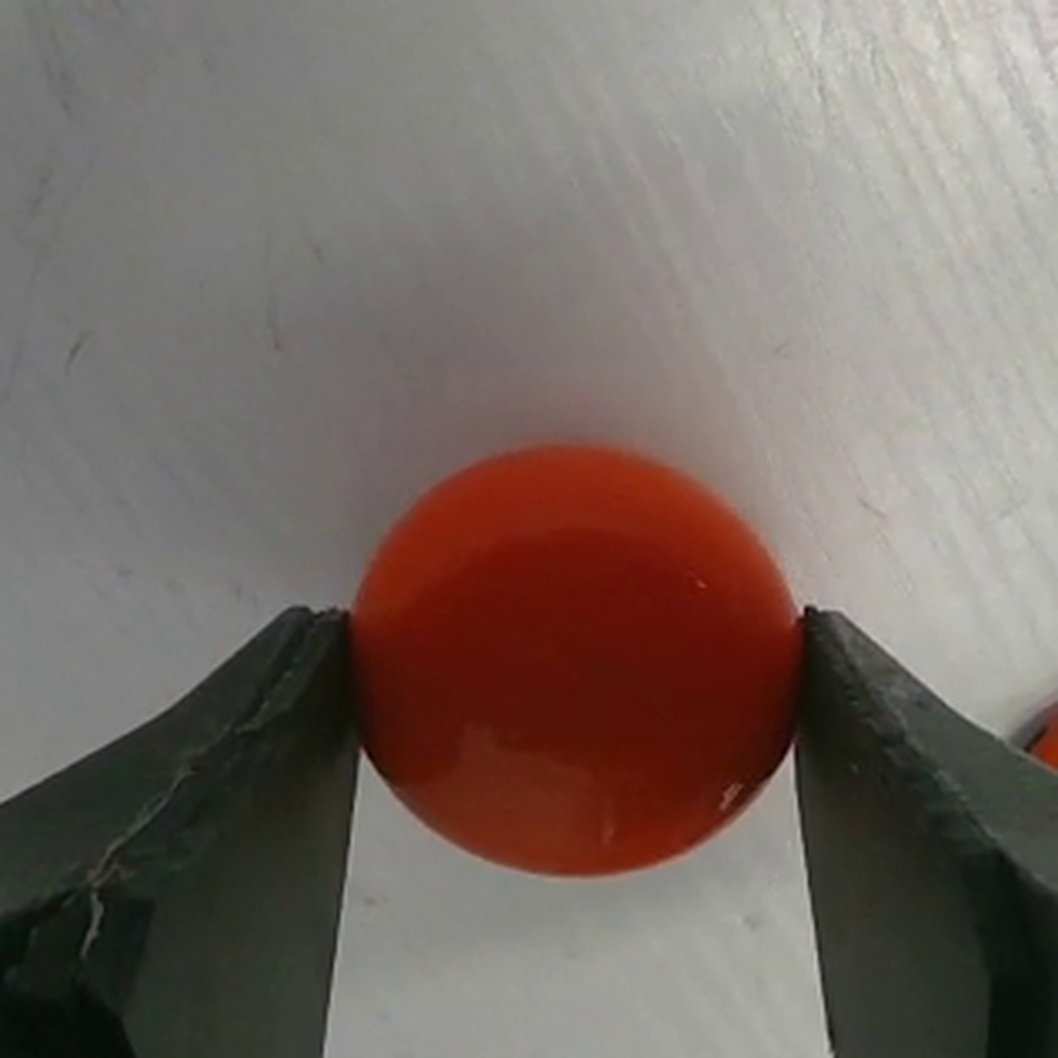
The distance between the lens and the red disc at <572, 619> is 0.128 m.
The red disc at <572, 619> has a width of 0.045 m.
